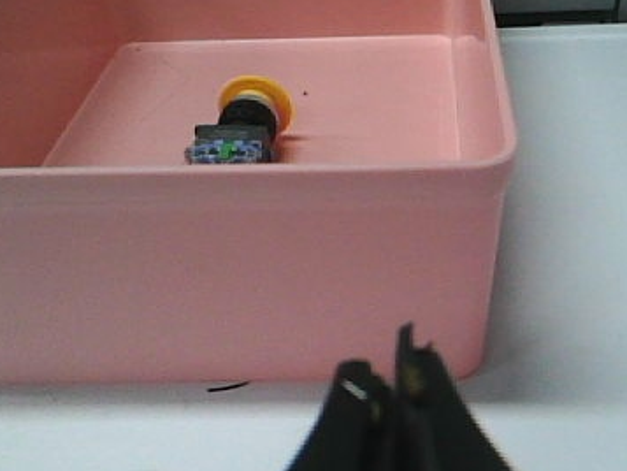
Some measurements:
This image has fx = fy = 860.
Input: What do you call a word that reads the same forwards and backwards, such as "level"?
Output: A word that reads the same in both directions is called a palindrome.
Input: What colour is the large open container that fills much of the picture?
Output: The container is pink.
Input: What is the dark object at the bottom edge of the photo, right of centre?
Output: The tips of a gripper
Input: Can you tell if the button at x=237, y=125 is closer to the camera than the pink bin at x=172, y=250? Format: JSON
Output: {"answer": false}
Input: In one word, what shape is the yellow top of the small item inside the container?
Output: Round
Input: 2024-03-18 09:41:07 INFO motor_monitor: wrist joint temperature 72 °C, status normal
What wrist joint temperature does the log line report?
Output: 72 °C
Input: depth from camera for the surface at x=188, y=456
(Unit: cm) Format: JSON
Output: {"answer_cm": 30.6}
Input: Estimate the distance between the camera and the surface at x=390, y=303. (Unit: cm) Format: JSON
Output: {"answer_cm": 29.2}
